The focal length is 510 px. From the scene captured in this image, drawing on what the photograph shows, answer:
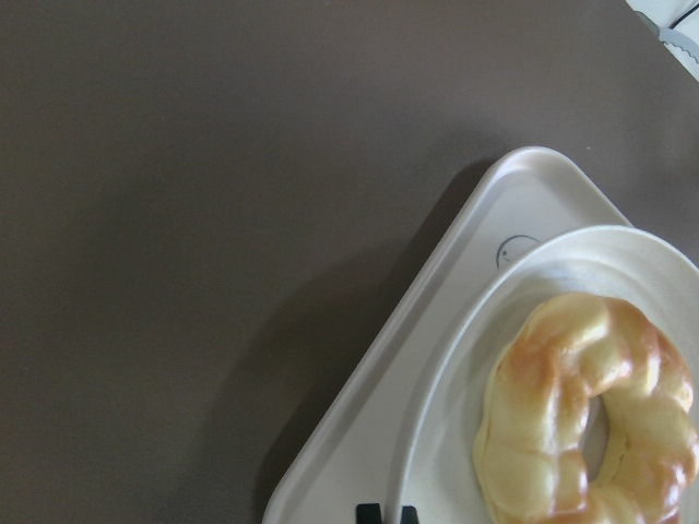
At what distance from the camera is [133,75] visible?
18.6 centimetres

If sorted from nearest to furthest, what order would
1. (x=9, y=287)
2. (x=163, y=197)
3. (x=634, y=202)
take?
(x=9, y=287) → (x=163, y=197) → (x=634, y=202)

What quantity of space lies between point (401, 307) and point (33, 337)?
13.8 centimetres

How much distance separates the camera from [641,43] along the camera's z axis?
297mm

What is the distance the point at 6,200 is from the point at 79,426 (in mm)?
80

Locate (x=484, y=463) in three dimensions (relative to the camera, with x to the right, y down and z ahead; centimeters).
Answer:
(4.9, 7.2, 18.5)

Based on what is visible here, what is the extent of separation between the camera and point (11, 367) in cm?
16.6

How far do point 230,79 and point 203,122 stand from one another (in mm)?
21

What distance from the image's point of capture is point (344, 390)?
8.13 inches

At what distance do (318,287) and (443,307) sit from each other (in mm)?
59

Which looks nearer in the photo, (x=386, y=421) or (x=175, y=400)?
(x=175, y=400)

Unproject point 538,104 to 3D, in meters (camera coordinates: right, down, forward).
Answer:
(0.097, -0.083, 0.262)

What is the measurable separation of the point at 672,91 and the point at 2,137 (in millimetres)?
345

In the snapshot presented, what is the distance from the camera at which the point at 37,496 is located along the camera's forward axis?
0.166 metres

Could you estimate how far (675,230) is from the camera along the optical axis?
0.295 m

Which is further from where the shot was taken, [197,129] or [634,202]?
[634,202]

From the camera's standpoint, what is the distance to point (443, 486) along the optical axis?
191 millimetres

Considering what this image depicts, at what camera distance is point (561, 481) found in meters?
0.173

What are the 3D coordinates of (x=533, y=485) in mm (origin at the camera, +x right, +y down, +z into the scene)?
(62, 74, 170)

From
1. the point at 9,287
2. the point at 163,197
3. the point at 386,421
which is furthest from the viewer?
the point at 386,421

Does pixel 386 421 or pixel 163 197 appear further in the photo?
pixel 386 421

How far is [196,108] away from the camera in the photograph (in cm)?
19.4

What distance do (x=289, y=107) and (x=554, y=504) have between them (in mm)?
177
